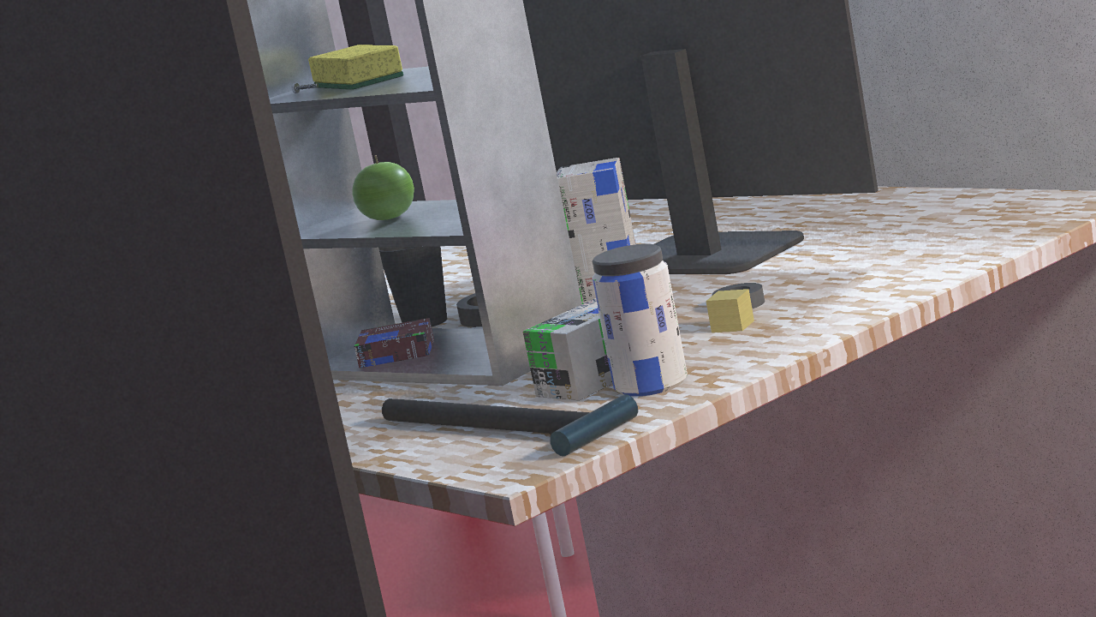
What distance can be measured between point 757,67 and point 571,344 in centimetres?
57.7

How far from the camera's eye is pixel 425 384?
2507 millimetres

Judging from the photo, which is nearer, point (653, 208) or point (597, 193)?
point (597, 193)

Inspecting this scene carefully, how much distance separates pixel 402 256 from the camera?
2734 millimetres

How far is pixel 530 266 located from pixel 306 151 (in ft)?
1.140

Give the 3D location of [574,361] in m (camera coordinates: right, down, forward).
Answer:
(0.028, 0.057, 2.313)

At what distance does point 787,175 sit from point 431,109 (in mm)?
3731

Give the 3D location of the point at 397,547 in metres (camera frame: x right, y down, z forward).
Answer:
(-0.339, 0.538, 4.837)

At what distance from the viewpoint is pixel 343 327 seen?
8.793ft

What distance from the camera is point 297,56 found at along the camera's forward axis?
2616mm

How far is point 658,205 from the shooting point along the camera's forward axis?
3234mm

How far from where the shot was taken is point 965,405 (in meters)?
3.069

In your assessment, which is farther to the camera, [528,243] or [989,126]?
[989,126]

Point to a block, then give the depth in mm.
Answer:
(729,310), 2464 mm

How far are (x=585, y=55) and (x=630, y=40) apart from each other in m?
0.082

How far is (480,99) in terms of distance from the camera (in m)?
2.405

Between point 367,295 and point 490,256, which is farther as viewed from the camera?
point 367,295

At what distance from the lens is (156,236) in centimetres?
201.2
